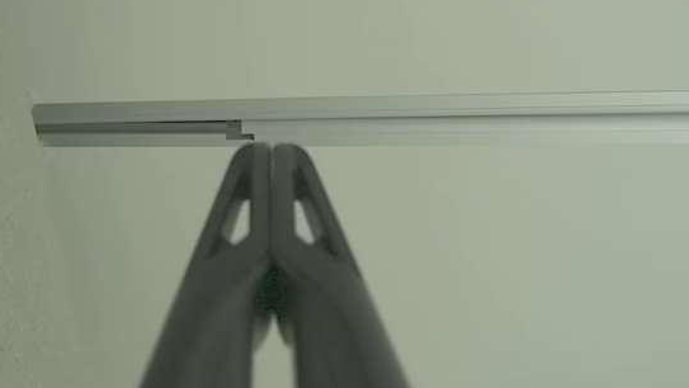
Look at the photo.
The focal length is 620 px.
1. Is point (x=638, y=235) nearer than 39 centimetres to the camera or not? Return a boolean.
False
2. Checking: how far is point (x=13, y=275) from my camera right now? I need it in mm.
355 millimetres
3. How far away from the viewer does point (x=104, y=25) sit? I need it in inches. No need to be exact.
23 inches
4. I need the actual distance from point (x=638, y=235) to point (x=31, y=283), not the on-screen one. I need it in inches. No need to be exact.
26 inches
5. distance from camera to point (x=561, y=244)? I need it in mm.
769 millimetres
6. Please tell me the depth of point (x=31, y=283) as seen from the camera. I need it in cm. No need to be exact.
38 centimetres
